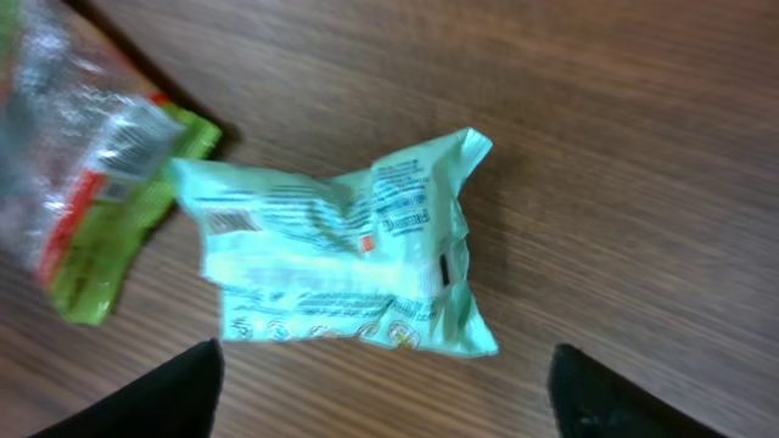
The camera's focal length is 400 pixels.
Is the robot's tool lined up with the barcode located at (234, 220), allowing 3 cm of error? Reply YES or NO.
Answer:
NO.
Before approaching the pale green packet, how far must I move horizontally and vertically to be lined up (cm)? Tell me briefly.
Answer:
I'd say 1.6 cm left and 0.8 cm up.
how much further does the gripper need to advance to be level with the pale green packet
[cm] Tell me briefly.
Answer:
About 4.0 cm, forward only.
